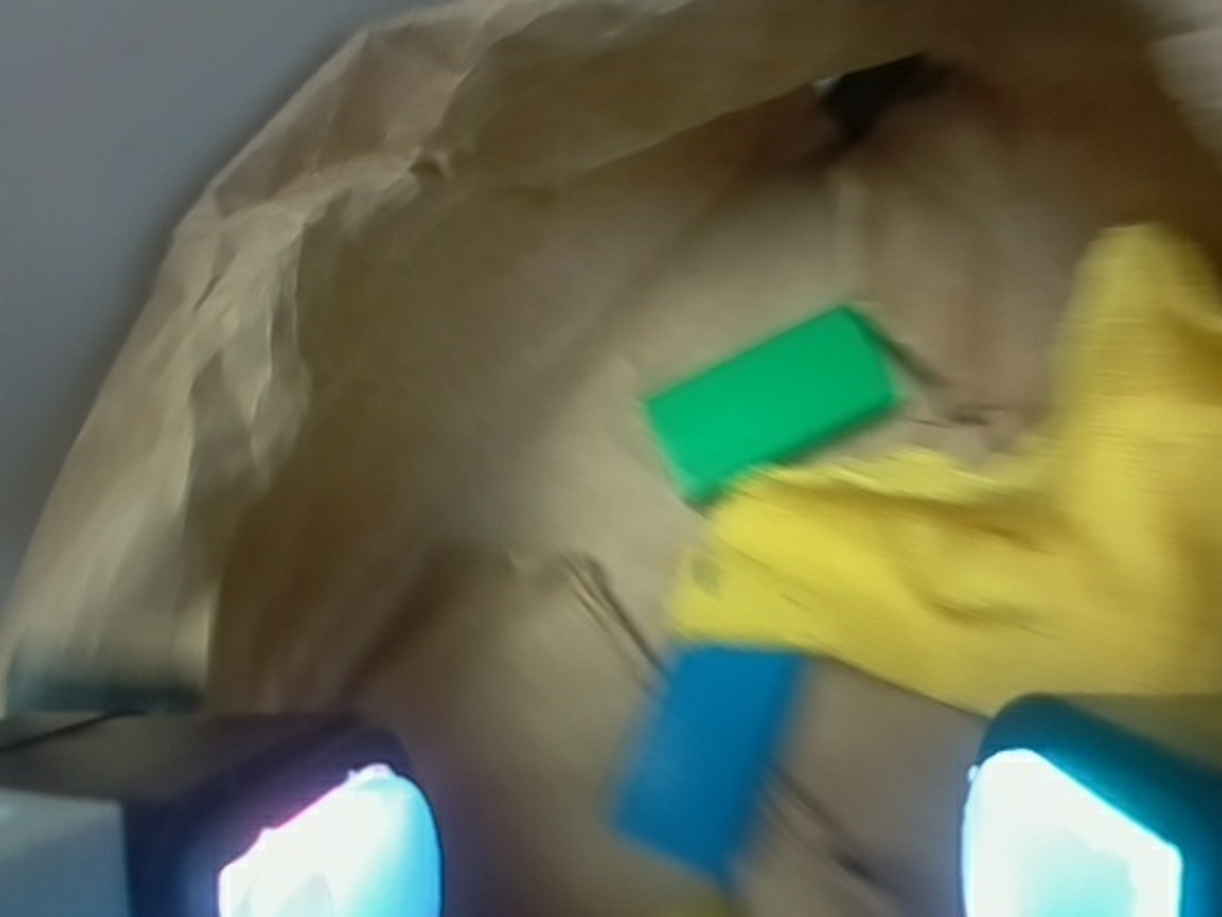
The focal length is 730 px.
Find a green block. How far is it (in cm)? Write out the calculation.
Pixel: (773, 399)
Edges: (665, 455), (892, 346)
Span in pixels = √((892 - 665)² + (455 - 346)²) = 252 px
Physical span ≈ 6.5 cm
Depth = focal length · physical span / span in pixels = 730 · 6.5 / 252 = 18.8 cm
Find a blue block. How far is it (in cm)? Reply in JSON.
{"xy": [709, 758], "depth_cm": 15.9}
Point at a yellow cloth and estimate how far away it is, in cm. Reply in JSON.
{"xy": [1107, 541], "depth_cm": 16.9}
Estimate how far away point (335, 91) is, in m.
0.11
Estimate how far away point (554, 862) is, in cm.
17.5
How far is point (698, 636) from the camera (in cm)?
16.5
